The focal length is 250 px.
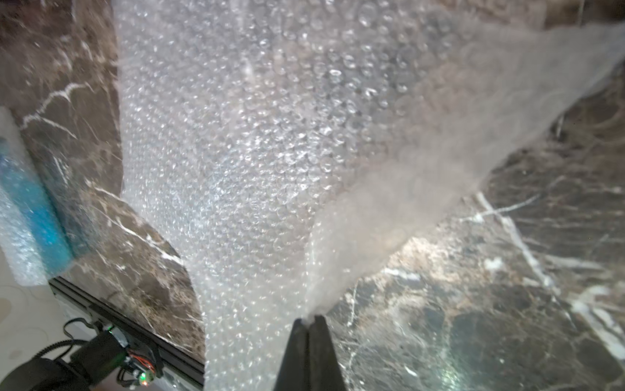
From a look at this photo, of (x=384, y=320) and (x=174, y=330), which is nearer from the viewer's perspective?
(x=384, y=320)

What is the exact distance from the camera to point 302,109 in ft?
0.51

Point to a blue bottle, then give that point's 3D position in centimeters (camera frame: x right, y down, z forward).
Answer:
[30, 199], at (-43.8, 0.5, 37.6)

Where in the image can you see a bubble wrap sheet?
(262, 123)

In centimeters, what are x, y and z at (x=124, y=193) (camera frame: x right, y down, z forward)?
(-22.0, -0.2, 28.6)

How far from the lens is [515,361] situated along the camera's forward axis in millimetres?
152

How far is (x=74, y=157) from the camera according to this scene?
31.6cm

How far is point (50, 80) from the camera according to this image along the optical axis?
0.28 metres

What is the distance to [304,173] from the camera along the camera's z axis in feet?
0.55

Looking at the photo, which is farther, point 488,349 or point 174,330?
point 174,330

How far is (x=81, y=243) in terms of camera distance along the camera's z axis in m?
0.41

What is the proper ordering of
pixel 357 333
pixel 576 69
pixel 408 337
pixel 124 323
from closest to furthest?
1. pixel 576 69
2. pixel 408 337
3. pixel 357 333
4. pixel 124 323

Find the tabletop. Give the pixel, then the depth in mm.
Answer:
[492,314], 149 mm

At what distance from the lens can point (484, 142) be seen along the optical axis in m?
0.12

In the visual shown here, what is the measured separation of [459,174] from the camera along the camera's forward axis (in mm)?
131

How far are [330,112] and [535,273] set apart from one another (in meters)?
0.14

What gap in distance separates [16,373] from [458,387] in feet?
1.78

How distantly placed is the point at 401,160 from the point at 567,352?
13.2cm

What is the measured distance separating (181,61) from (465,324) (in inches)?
10.23

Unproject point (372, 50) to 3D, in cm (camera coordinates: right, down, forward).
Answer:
(3.1, -7.1, 12.8)
